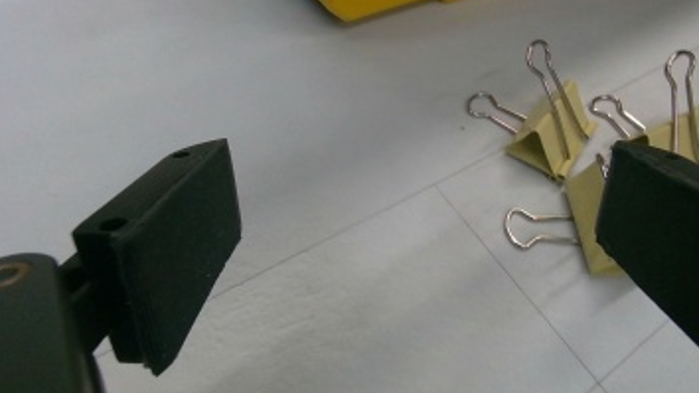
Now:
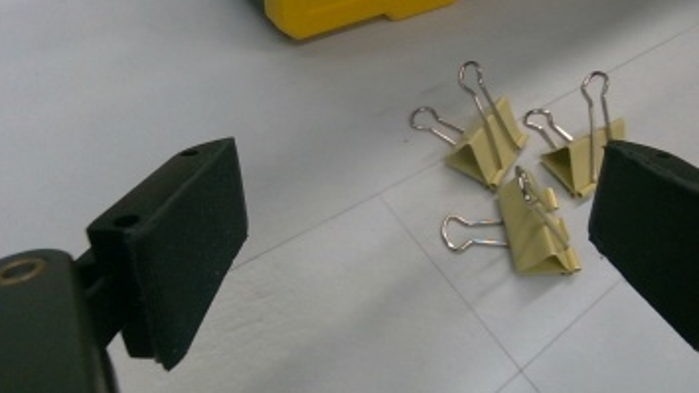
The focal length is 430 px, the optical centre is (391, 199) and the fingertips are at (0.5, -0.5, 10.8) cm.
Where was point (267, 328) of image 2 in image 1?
[319, 327]
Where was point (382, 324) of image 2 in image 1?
[442, 326]
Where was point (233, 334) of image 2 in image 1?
[284, 332]
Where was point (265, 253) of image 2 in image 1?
[316, 246]
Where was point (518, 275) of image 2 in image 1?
[591, 275]
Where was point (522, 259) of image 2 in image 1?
[595, 258]
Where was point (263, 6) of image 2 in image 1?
out of view
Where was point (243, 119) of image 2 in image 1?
[289, 105]
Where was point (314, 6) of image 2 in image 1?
out of view
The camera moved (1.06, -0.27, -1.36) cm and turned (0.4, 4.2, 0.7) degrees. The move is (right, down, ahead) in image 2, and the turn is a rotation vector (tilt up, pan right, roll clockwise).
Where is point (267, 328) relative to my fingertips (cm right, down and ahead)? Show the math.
Match in image 1: (319, 327)
Lens distortion: small
With the camera's turn undone = (319, 327) rotated by (-0.4, -4.2, -0.7) degrees = (288, 333)
Disparity in x = 288 - 267 = 21 px
Pixels from centre = 288 - 391 = -103 px
Depth = (focal length * move right - pixels from centre * move ahead) / disparity = (430 * 1.06 - (-103) * (-1.36)) / 21 = (455.8 - 140.08) / 21 = 315.72 / 21 = 15.0 cm
Right of the camera = (x - centre x) * depth / focal length = (267 - 391) * 15.0 / 430 = -4.3 cm
Down from the camera = (y - centre y) * depth / focal length = (328 - 199) * 15.0 / 430 = 4.5 cm
Offset = (right, down, depth) - fingertips = (-4.3, 4.5, 15.0) - (0.5, -0.5, 10.8) = (-4.8, 5.0, 4.2) cm
If I closed now, would that point be between the fingertips? no
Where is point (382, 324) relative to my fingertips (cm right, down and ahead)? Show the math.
Match in image 1: (442, 326)
Lens distortion: small
With the camera's turn undone = (442, 326) rotated by (-0.4, -4.2, -0.7) degrees = (412, 328)
Disparity in x = 412 - 382 = 30 px
Pixels from centre = 412 - 391 = 21 px
Depth = (focal length * move right - pixels from centre * move ahead) / disparity = (430 * 1.06 - 21 * (-1.36)) / 30 = (455.8 - (-28.56)) / 30 = 484.36 / 30 = 16.1 cm
Right of the camera = (x - centre x) * depth / focal length = (382 - 391) * 16.1 / 430 = -0.3 cm
Down from the camera = (y - centre y) * depth / focal length = (324 - 199) * 16.1 / 430 = 4.7 cm
Offset = (right, down, depth) - fingertips = (-0.3, 4.7, 16.1) - (0.5, -0.5, 10.8) = (-0.8, 5.2, 5.3) cm
If I closed now, would that point be between the fingertips? no
